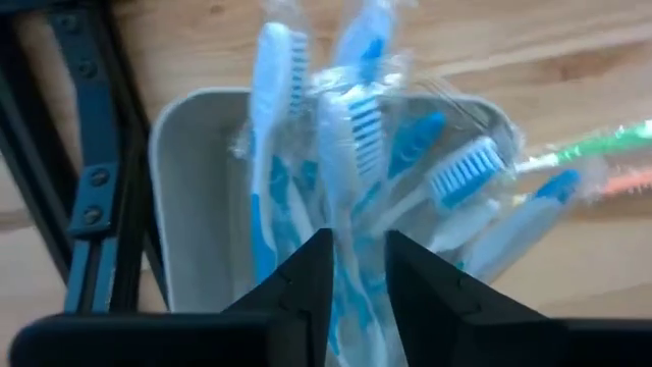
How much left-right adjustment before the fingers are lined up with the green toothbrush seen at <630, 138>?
From here, 187 mm to the right.
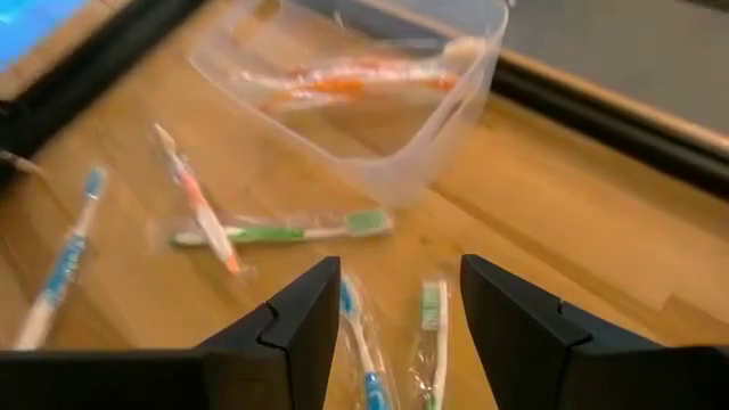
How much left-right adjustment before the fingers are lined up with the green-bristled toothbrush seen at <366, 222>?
From here, 15 mm to the left.
